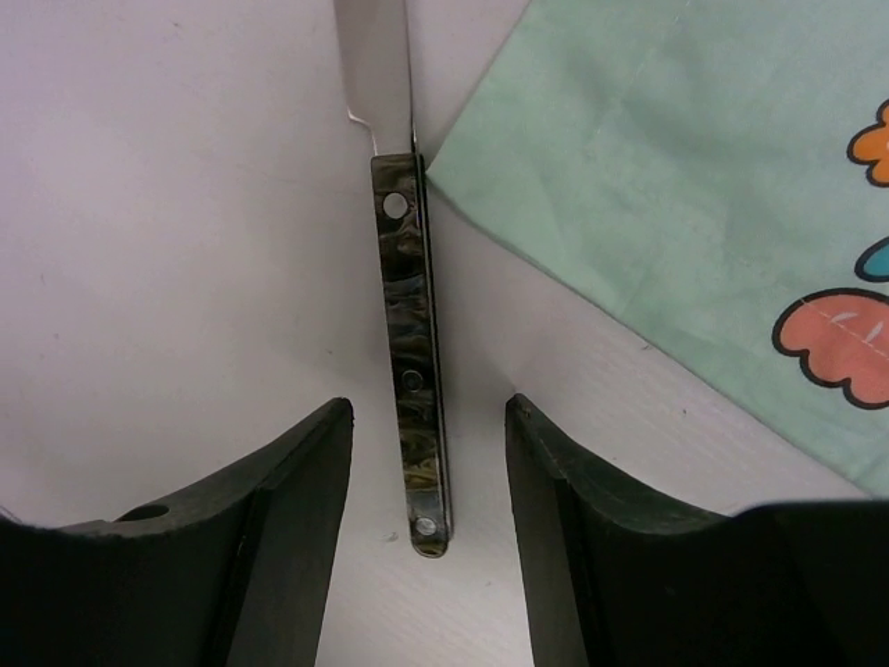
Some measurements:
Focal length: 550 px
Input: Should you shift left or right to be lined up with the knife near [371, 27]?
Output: left
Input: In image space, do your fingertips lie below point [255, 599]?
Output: no
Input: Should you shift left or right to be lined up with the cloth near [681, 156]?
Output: right
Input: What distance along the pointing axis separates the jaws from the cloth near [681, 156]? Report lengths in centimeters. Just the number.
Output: 2.5
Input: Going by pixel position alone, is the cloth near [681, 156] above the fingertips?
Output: yes
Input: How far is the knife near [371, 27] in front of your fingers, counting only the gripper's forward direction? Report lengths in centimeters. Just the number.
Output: 5.7
